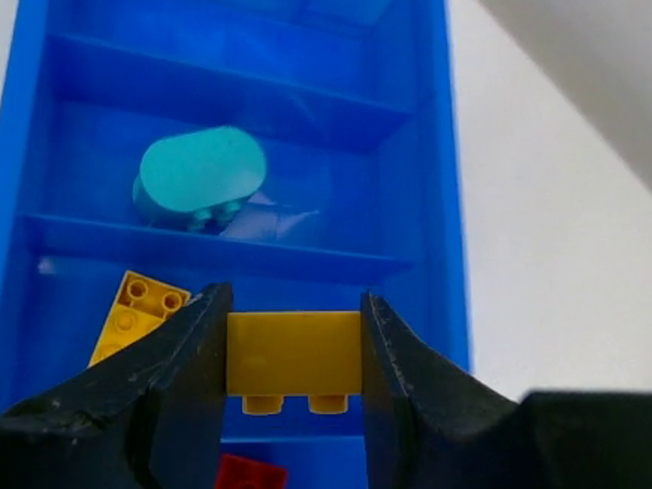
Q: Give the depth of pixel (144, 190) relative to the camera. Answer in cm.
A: 27.1cm
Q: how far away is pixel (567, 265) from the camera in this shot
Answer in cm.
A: 41.2cm
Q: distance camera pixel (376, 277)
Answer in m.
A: 0.315m
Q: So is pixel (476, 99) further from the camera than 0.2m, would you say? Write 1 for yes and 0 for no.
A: 1
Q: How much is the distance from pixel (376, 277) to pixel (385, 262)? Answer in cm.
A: 3.2cm
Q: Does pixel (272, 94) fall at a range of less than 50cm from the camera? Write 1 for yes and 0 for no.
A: 1
